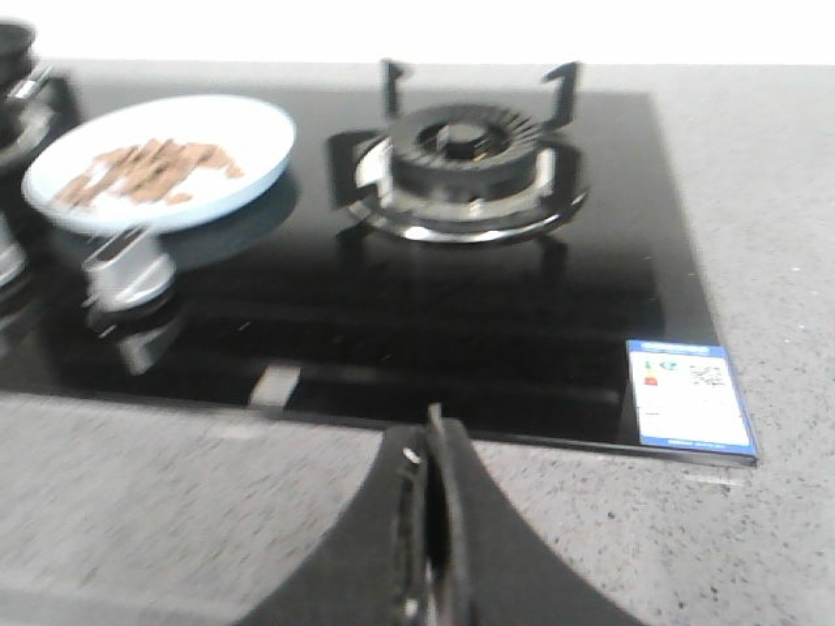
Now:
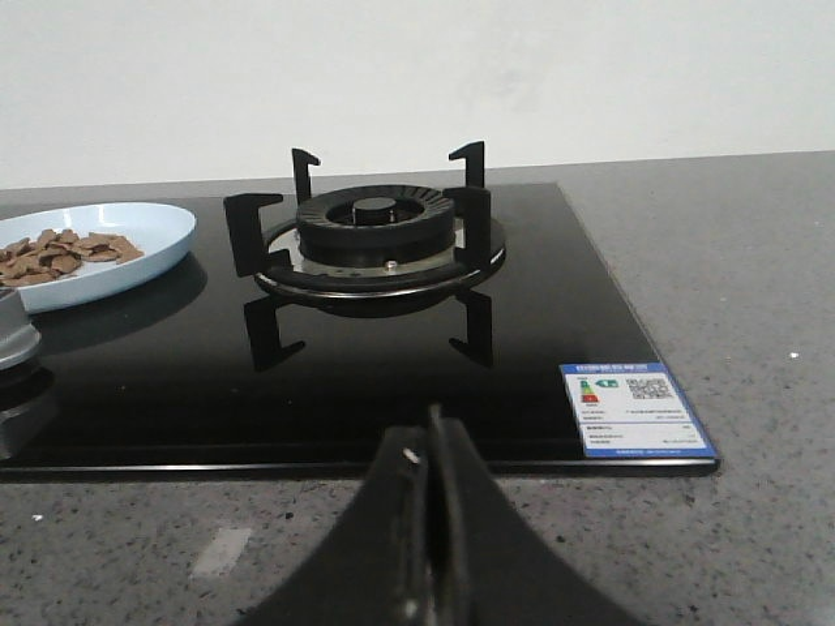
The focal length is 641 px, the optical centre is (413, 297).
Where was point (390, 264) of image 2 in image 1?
[475, 203]
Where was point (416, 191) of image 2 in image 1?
[505, 115]
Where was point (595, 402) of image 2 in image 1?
[655, 385]
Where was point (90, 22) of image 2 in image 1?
out of view
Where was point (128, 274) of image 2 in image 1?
[236, 198]
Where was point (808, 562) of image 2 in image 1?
[817, 560]
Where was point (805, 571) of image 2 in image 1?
[810, 568]
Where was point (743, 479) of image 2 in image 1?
[776, 474]
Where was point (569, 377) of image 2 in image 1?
[634, 355]
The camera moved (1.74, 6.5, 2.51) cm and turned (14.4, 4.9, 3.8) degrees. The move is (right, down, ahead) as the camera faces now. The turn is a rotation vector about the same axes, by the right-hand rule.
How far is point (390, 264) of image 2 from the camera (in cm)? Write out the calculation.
In image 1: (475, 203)
Lens distortion: small
With the camera's turn undone = (475, 203) rotated by (-14.4, -4.9, -3.8) degrees = (419, 363)
Disparity in y = 363 - 264 = 99 px
Pixels from centre = 363 - 297 = 66 px
Depth = (focal length · move down - pixels from centre · move ahead) / disparity = (641 · 6.5 - 66 · 2.51) / 99 = (4166.5 - 165.66) / 99 = 4000.84 / 99 = 40.4 cm
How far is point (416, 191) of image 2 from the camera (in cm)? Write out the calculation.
In image 1: (505, 115)
Lens distortion: small
With the camera's turn undone = (505, 115) rotated by (-14.4, -4.9, -3.8) degrees = (440, 278)
Disparity in y = 278 - 191 = 87 px
Pixels from centre = 278 - 297 = -19 px
Depth = (focal length · move down - pixels from centre · move ahead) / disparity = (641 · 6.5 - (-19) · 2.51) / 87 = (4166.5 - (-47.69)) / 87 = 4214.19 / 87 = 48.4 cm
